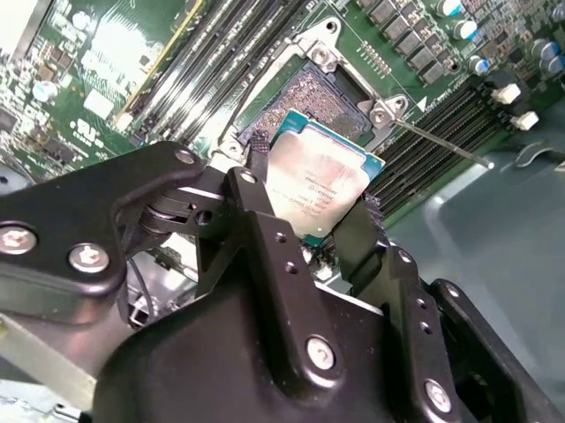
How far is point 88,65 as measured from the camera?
0.603ft

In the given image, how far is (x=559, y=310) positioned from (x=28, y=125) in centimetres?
27.9

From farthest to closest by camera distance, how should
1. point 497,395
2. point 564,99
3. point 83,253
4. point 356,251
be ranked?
1. point 564,99
2. point 356,251
3. point 497,395
4. point 83,253

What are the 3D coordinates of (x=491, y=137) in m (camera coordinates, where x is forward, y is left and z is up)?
(0.201, -0.122, 0.042)

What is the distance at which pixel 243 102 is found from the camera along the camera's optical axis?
0.192 meters

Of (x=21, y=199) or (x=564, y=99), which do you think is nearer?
(x=21, y=199)

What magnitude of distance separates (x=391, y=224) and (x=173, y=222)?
17.1 cm

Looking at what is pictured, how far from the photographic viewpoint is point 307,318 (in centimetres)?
6.7

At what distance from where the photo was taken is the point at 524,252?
16.1cm

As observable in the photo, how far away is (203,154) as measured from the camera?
0.211 m

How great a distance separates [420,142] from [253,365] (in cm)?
17.8

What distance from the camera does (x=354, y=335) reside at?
0.260 ft

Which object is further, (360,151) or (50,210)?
(360,151)

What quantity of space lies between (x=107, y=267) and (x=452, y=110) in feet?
0.637

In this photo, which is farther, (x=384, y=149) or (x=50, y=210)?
(x=384, y=149)

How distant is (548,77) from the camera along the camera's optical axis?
0.186 m

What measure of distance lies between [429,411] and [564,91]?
0.208 meters

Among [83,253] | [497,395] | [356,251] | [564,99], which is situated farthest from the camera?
[564,99]

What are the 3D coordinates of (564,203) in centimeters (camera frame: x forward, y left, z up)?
(16.1, -13.2, 0.3)

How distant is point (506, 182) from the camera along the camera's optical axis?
194mm

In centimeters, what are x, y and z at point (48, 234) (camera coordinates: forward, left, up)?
(6.0, 4.1, -0.4)

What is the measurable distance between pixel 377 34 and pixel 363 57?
0.012 m

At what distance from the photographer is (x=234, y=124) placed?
198mm
